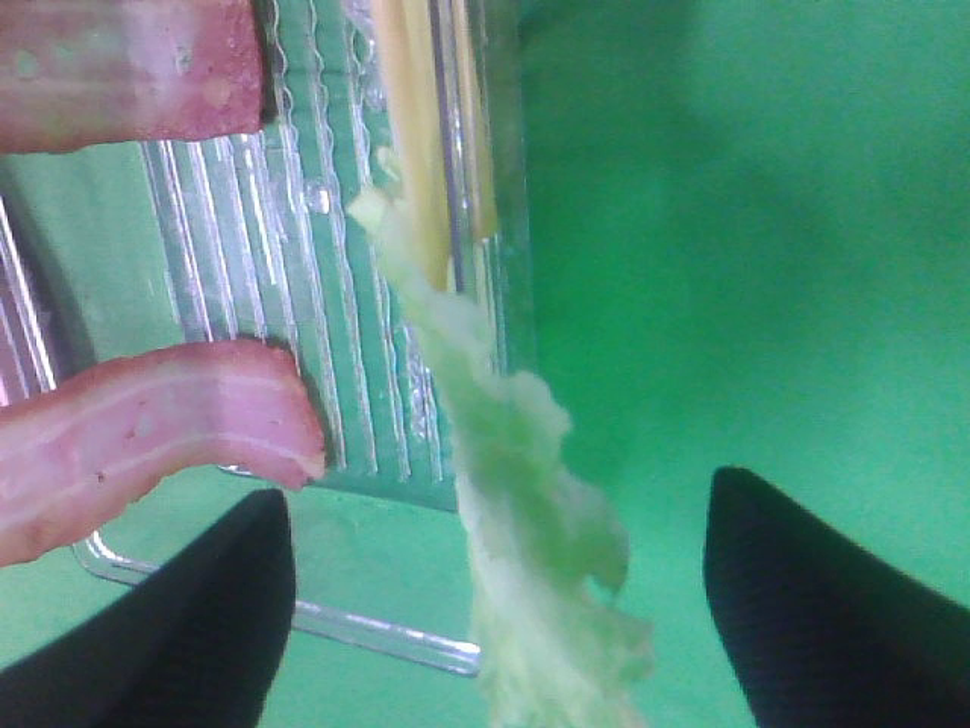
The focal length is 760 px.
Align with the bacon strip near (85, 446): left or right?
left
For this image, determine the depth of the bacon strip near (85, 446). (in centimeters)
about 21.2 centimetres
